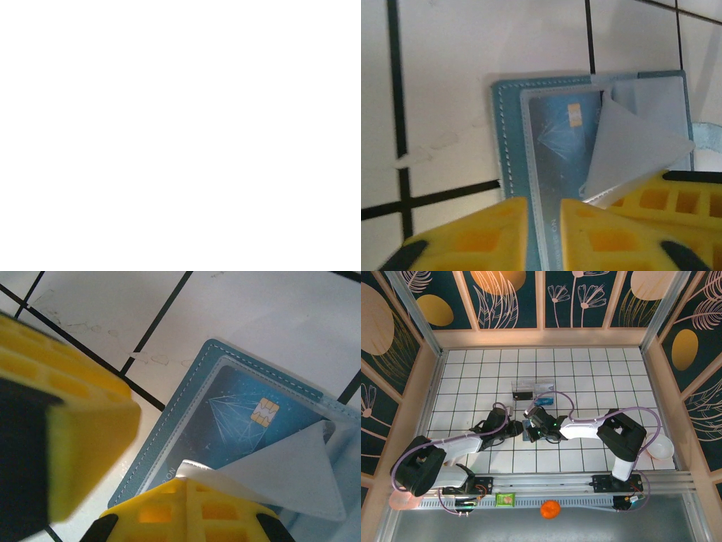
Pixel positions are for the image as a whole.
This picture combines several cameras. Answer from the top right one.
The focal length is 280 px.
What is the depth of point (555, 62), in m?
0.140
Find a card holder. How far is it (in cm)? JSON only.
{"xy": [507, 144], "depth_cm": 11.7}
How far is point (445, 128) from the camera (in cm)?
10.6
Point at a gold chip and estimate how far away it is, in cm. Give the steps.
Location: (574, 114)
Endpoints: (573, 104), (576, 126)
Apparent span = sqrt((576 - 573)^2 + (126 - 104)^2) = 22 px
Physical span: about 1.1 cm
Distance = focal length * physical span / apparent span = 280 * 1.1 / 22 = 14.0 cm
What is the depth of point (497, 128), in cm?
11.6
